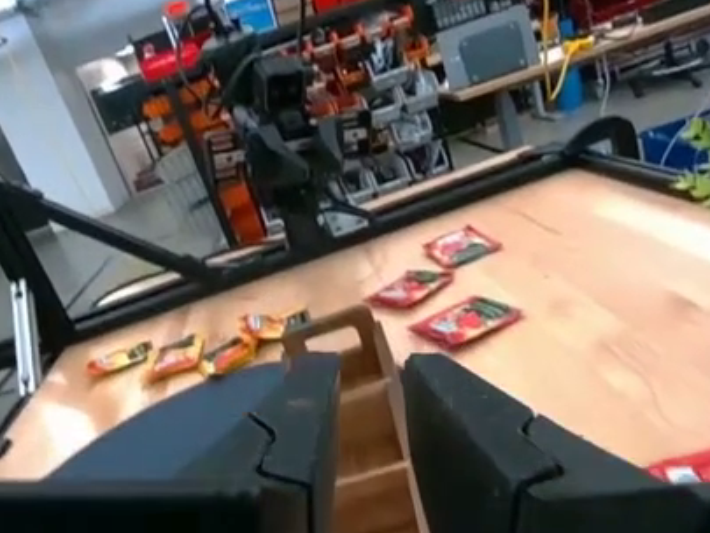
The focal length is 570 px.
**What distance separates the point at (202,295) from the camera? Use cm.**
74.9 centimeters

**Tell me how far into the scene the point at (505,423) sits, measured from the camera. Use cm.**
7.4 centimeters

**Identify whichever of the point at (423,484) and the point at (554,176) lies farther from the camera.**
the point at (554,176)

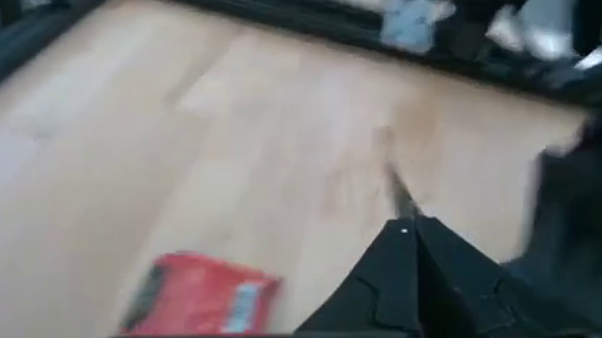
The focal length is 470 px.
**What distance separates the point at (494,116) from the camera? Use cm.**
45.7 centimeters

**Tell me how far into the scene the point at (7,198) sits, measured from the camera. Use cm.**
31.3 centimeters

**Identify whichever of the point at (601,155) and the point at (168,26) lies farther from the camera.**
the point at (168,26)

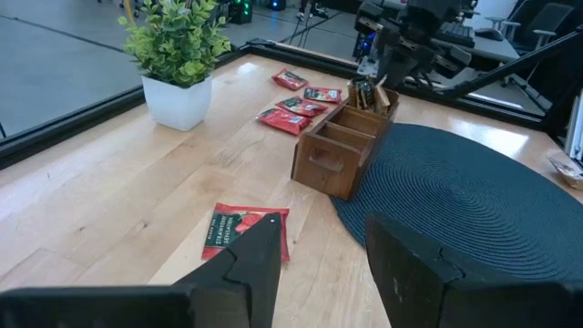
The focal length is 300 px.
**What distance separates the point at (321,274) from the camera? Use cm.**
26.3 centimeters

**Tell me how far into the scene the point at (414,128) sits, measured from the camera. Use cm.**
53.6 centimeters

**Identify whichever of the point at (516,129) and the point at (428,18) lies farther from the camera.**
the point at (516,129)

